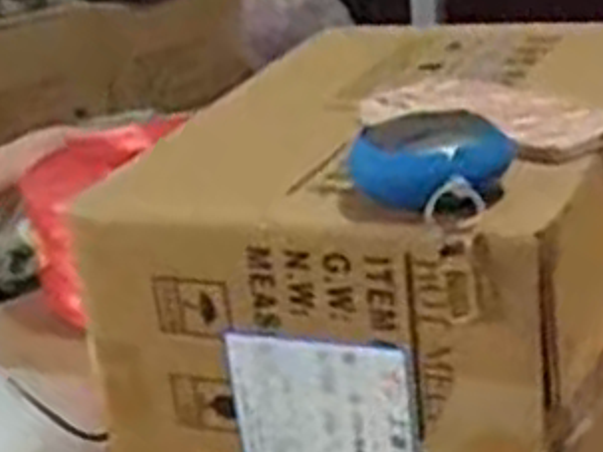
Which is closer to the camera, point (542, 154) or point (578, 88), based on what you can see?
point (542, 154)

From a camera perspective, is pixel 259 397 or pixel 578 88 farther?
pixel 578 88

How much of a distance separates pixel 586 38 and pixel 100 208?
1.269ft

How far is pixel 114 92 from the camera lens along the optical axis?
244.5 cm

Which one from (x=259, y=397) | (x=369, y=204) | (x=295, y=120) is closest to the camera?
(x=369, y=204)

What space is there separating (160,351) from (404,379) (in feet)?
0.482

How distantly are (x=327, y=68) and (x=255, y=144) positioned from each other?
0.286 feet

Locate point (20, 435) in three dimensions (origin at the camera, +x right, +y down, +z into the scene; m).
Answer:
(-0.195, 0.145, 0.856)

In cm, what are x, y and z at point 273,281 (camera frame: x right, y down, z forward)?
(-1.5, 3.0, 66.4)

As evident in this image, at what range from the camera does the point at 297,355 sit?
2.232 feet

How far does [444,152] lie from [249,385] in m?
0.180

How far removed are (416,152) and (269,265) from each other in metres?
0.100

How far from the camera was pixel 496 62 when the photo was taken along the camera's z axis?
86.6cm

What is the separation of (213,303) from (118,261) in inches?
2.31

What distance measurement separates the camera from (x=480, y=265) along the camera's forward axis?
1.990 feet

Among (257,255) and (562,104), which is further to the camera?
(562,104)

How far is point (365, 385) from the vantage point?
0.669m

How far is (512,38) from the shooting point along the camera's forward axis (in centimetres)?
92.0

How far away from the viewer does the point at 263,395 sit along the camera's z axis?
70.0 centimetres

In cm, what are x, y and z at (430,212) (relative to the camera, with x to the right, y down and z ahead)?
(6.3, -0.7, 60.6)

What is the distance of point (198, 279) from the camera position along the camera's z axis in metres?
0.694

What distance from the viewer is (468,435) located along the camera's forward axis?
659 mm

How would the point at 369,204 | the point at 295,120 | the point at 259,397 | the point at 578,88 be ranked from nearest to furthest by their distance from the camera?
the point at 369,204
the point at 259,397
the point at 578,88
the point at 295,120
